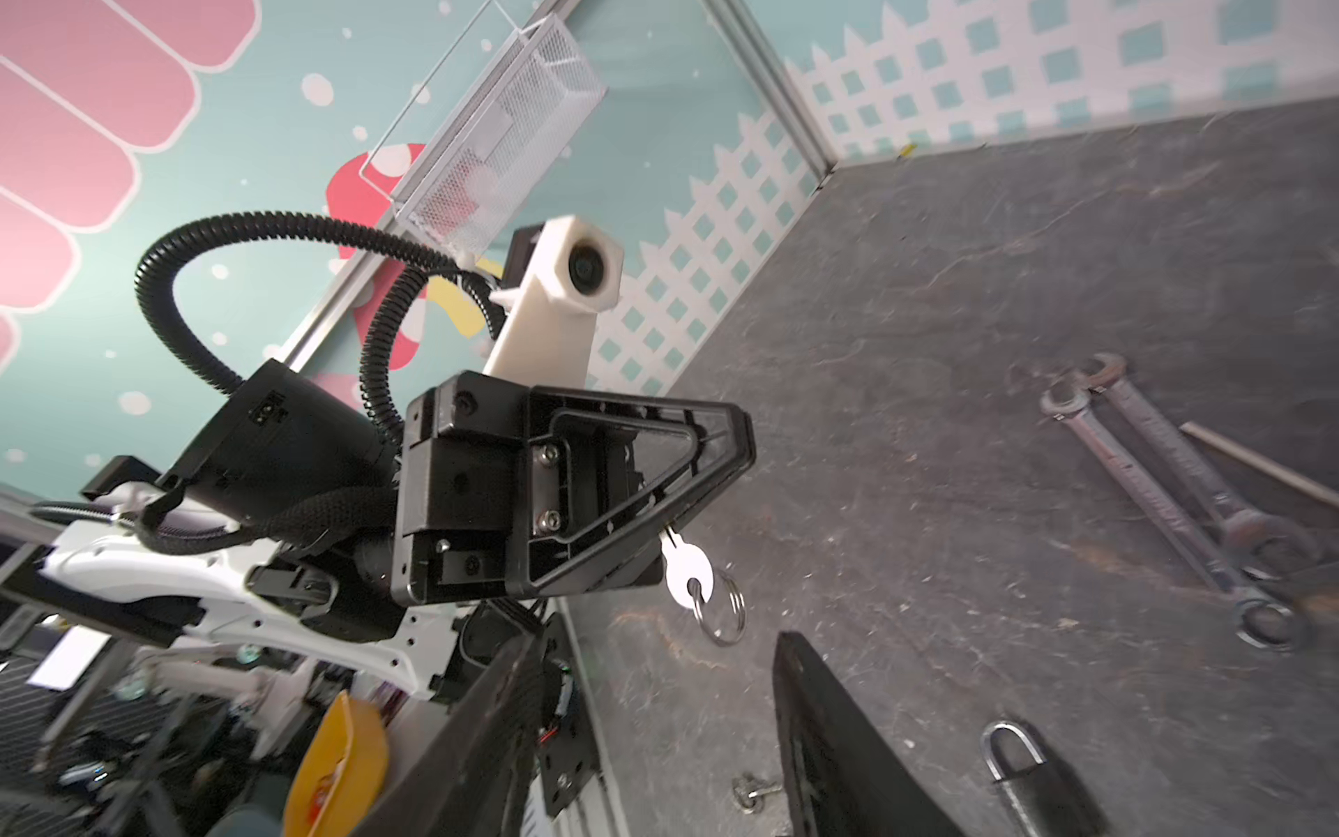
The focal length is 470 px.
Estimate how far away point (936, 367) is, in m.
0.413
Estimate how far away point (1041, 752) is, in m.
0.247
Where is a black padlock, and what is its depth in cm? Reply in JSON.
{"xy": [1034, 794], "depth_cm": 23.6}
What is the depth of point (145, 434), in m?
0.570
